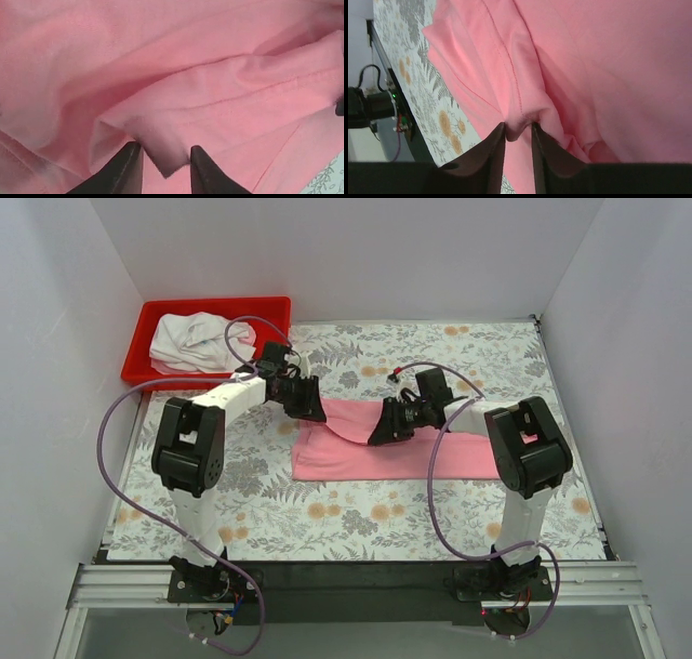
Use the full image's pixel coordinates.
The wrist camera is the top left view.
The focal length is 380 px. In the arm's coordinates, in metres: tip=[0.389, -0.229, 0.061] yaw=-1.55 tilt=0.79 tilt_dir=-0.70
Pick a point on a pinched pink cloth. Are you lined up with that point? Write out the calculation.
Pinched pink cloth: at (167, 150)
Going straight down, the gripper lands at: (156, 147)
Error right in the image ≈ 0.005 m
Error up in the image ≈ -0.002 m
Image right, in the arm's axes = (cos(yaw), sin(yaw)) = (cos(-1.55), sin(-1.55)) = (0.021, -1.000)
Image up, in the arm's axes = (-sin(yaw), cos(yaw)) = (1.000, 0.021)
Move = error right × image right + error up × image up = 0.005 × (0.021, -1.000) + (-0.002) × (1.000, 0.021) = (-0.002, -0.005) m
Goal = tip + move = (0.389, -0.229) + (-0.002, -0.005) = (0.387, -0.234) m
Length of the move = √((-0.002)² + (-0.005)²) = 0.005 m
Lined up (within 0.02 m)? 0.005 < 0.02, so yes
